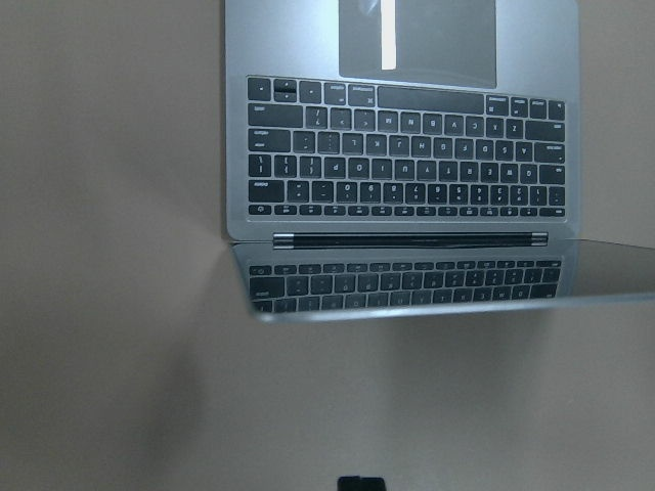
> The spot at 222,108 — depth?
35.2 cm
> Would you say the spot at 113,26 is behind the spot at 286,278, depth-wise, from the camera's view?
yes
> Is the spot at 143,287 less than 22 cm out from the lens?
no
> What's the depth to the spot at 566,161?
41.7 cm
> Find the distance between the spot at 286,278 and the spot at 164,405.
19.0 cm
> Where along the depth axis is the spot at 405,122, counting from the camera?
37.7 cm
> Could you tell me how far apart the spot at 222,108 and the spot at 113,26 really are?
9.2 cm
